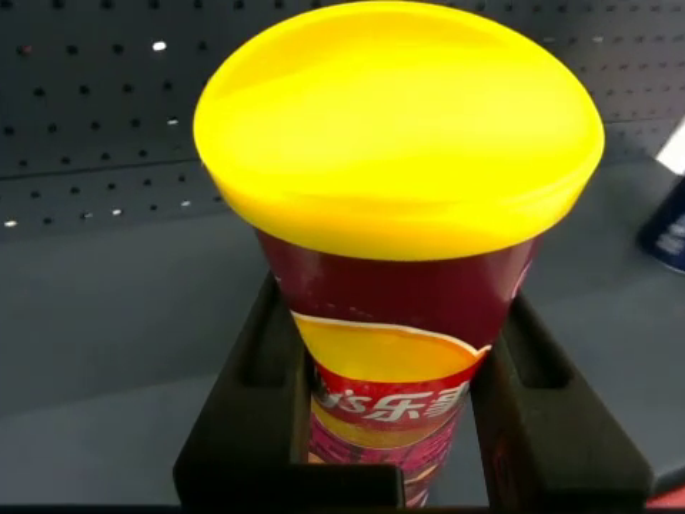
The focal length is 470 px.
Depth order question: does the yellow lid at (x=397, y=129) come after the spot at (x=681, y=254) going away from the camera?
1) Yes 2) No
2) No
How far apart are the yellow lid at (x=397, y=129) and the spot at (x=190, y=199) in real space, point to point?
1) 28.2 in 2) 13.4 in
2) 13.4 in
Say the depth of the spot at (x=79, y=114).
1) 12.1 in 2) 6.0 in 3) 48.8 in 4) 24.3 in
1) 12.1 in
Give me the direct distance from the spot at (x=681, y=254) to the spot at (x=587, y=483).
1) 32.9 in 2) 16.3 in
2) 16.3 in
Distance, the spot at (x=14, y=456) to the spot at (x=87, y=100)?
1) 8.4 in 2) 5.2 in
1) 8.4 in
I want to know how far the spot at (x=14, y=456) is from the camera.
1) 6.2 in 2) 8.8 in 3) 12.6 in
2) 8.8 in
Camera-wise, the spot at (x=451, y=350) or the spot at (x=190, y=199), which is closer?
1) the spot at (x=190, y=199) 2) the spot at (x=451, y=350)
2) the spot at (x=451, y=350)
